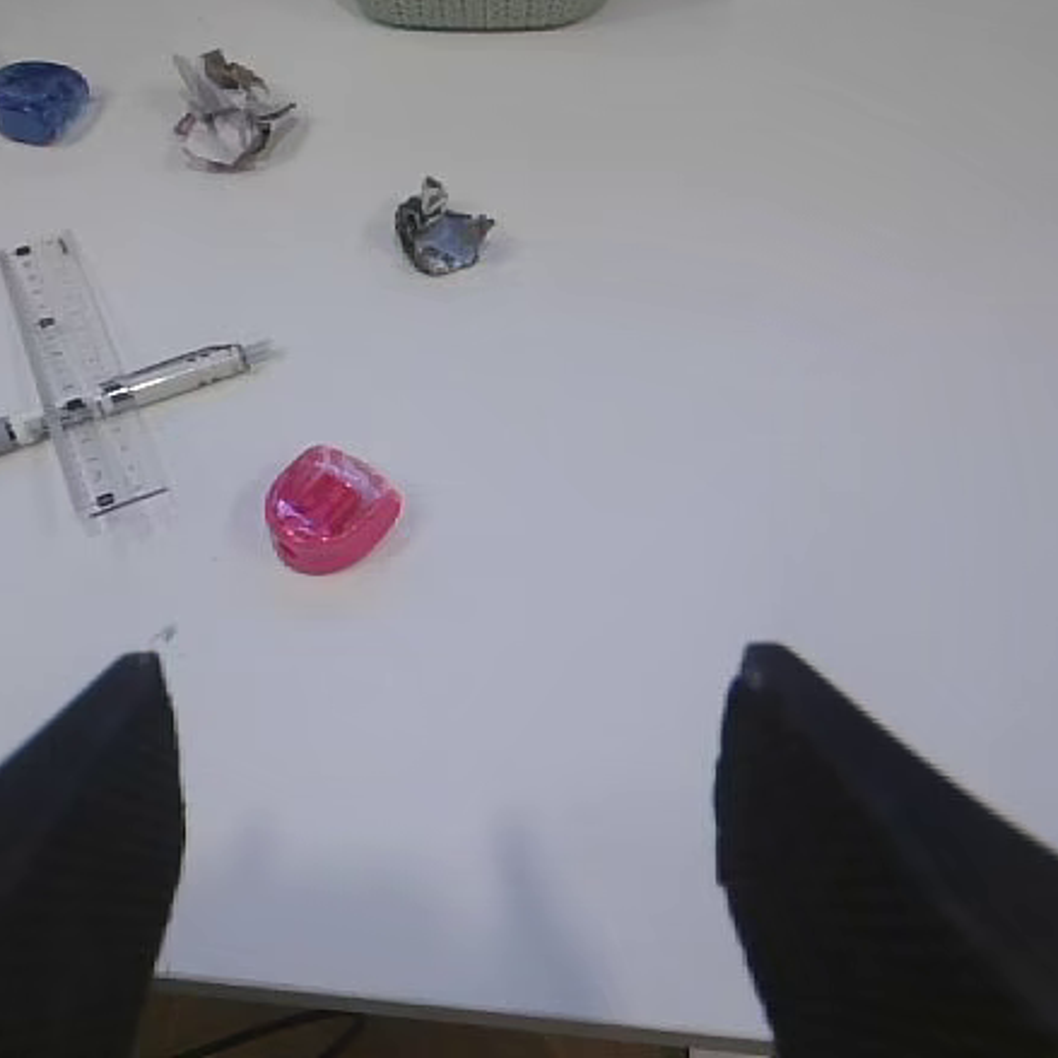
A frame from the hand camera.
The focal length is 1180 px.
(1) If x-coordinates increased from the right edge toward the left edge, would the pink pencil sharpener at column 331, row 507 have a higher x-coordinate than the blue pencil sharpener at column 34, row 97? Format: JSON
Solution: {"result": "no"}
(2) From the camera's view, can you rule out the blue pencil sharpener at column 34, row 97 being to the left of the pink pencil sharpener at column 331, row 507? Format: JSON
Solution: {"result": "no"}
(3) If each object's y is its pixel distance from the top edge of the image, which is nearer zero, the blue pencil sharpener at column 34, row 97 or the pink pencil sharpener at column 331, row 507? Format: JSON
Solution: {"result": "the blue pencil sharpener"}
